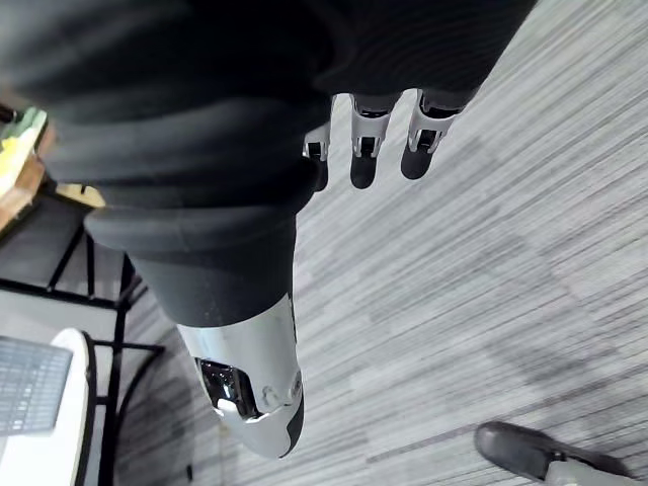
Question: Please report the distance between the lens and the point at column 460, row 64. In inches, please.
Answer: Approximately 2.6 inches.

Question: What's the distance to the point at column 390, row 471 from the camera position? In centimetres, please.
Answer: Approximately 58.7 centimetres.

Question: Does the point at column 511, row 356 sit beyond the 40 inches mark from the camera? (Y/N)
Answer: N

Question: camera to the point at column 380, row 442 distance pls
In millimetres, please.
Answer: Around 617 millimetres.

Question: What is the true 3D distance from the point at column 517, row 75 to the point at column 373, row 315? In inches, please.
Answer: My estimate is 25.9 inches.

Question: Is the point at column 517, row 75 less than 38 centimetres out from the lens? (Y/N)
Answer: N

